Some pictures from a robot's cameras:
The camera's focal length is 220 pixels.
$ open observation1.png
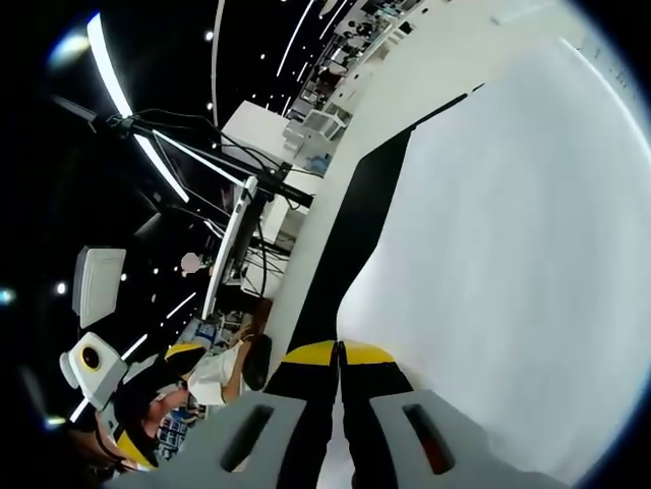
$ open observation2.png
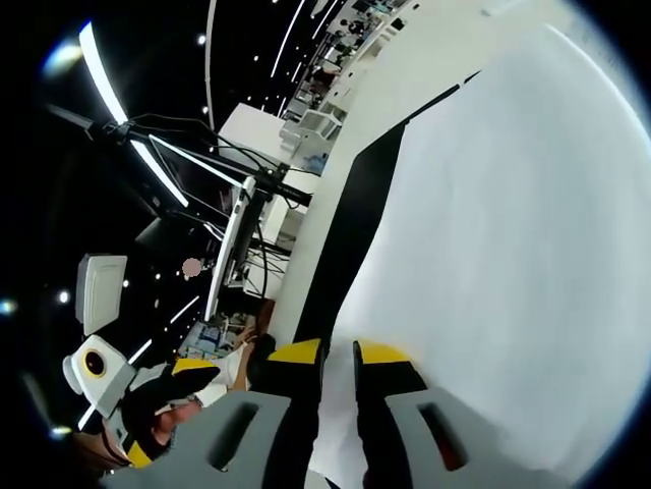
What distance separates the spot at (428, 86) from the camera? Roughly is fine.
6 inches

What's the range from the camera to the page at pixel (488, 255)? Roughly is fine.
3 inches

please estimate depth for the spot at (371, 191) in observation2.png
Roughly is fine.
8 inches

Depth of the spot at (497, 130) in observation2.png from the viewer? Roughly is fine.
3 inches

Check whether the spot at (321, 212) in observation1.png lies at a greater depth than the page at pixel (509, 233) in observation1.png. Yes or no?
yes

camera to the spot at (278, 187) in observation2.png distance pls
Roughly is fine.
20 inches

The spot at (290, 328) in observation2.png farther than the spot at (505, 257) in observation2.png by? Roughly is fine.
8 inches

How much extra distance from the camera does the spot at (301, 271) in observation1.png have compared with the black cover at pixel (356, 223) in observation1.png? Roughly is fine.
4 inches

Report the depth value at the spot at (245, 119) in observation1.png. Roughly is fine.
143 inches

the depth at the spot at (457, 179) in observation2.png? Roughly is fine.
4 inches

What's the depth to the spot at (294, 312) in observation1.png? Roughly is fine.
10 inches

